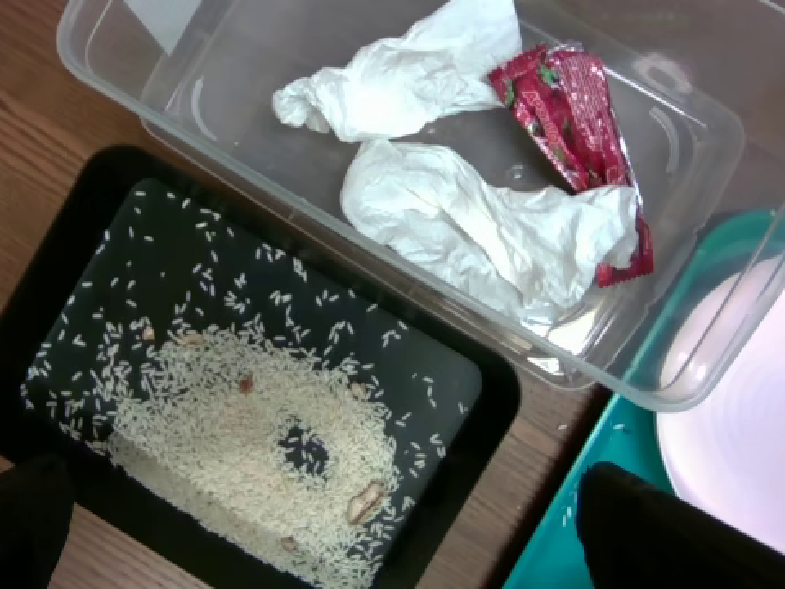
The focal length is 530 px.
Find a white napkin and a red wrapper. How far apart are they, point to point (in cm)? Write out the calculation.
White napkin: pixel (411, 80), depth ≈ 29.0 cm
Red wrapper: pixel (551, 84), depth ≈ 28.1 cm
Offset in the image plane ≈ 7.4 cm
Depth offset = 29.0 − 28.1 = 0.9 cm
Straight-line distance = √(offset in the image plane² + depth offset²) = √(7.4² + 0.9²) = 7.5 cm
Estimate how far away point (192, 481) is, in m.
0.32
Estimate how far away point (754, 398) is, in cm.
30.4
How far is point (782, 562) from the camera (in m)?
0.06
